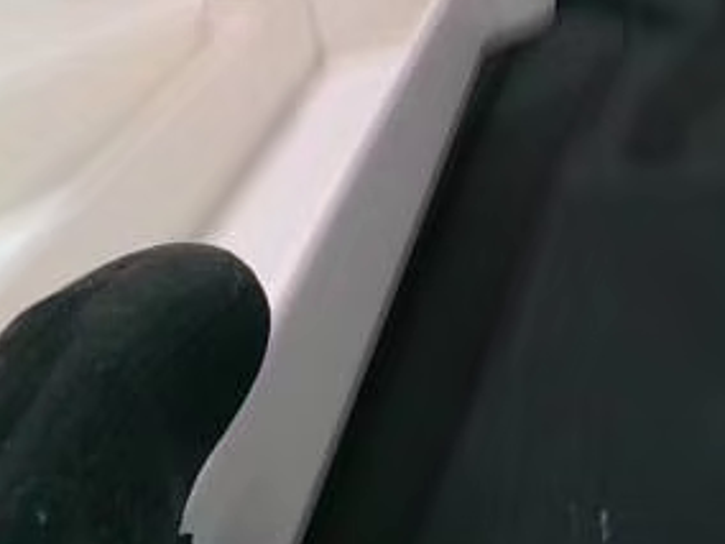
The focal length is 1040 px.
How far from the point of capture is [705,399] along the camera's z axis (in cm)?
17.4

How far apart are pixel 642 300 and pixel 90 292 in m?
0.138

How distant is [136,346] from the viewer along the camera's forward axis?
0.261 feet

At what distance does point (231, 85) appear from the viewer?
0.253 meters

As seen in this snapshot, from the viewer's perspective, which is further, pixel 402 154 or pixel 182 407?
pixel 402 154

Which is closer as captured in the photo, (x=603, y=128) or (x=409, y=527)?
(x=409, y=527)

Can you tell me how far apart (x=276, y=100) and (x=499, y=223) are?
74 mm

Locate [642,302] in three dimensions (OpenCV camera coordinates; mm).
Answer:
(55, 6, 200)

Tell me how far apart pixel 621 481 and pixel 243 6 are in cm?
19.5

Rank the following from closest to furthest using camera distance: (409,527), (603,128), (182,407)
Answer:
(182,407) < (409,527) < (603,128)

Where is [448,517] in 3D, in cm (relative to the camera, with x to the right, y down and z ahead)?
(1.4, 3.8, 16.5)

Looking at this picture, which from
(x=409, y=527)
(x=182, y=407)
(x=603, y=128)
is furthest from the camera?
(x=603, y=128)

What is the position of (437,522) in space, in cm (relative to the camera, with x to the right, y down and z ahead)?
(1.2, 3.8, 16.4)

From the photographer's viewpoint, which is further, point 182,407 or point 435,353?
point 435,353

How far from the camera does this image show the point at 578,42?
31.9 centimetres

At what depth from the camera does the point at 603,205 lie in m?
0.234

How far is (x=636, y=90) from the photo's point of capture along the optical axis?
282 mm

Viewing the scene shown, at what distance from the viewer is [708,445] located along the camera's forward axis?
0.165m

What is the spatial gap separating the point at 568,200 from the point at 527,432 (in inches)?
3.10

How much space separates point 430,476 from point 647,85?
6.13 inches

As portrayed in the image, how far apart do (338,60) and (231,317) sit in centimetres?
22.7

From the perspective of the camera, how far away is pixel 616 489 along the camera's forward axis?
16.1 cm

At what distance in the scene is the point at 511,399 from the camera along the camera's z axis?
0.605ft
